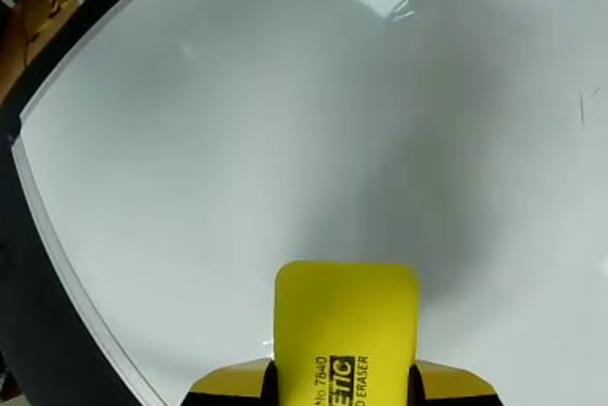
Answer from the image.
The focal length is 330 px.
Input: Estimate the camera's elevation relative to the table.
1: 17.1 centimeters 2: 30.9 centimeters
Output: 1
